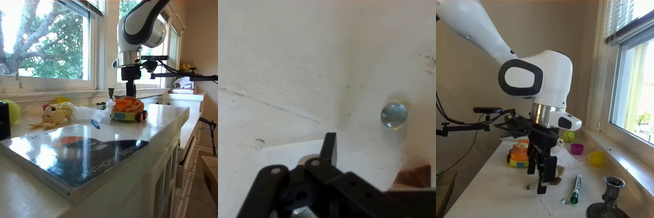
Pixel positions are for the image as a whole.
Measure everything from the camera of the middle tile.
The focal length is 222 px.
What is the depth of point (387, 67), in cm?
15.5
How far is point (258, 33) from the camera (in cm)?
15.0
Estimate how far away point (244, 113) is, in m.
0.164
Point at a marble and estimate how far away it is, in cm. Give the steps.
Pixel: (394, 115)
Opposite edges: (381, 110), (406, 120)
Size in pixels = sqrt((406 - 381)**2 + (120 - 110)**2) = 27 px
Actual size ~ 2.0 cm
Depth = focal length * actual size / size in pixels = 222 * 2.0 / 27 = 16.4 cm
